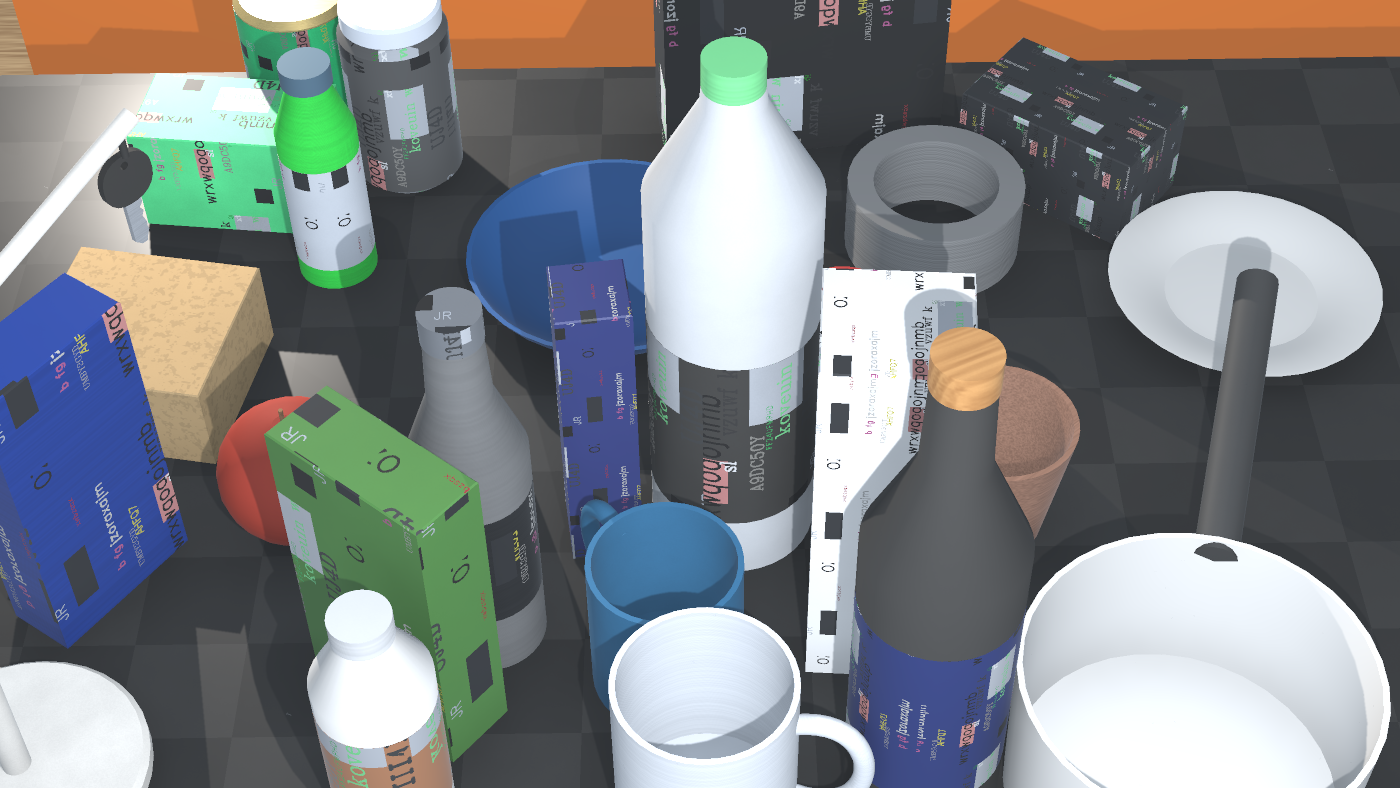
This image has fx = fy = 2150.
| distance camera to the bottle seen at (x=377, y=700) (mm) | 962 |
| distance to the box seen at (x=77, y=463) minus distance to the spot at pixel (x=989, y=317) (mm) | -222 |
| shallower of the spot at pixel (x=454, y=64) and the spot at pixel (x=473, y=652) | spot at pixel (x=473, y=652) |
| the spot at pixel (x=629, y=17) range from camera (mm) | 1708 |
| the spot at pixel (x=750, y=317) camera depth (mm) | 1020 |
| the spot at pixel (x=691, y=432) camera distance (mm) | 1086 |
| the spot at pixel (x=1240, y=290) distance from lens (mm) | 1132 |
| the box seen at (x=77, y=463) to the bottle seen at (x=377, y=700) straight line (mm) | 221 |
